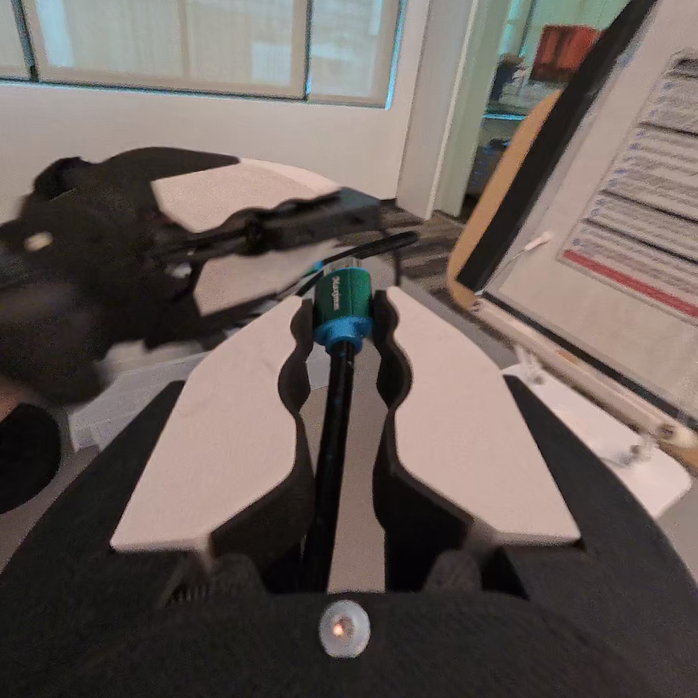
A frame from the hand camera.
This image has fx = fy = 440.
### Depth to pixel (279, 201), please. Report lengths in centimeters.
It's about 21.4 centimeters away.

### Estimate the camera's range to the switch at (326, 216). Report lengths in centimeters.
21.1 centimeters or so.

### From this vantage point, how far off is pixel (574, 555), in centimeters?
Around 6.3 centimeters.

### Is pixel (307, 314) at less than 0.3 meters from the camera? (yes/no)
yes

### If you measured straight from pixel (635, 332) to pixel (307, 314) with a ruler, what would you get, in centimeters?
It's about 33.1 centimeters.

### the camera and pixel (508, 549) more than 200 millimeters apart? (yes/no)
no

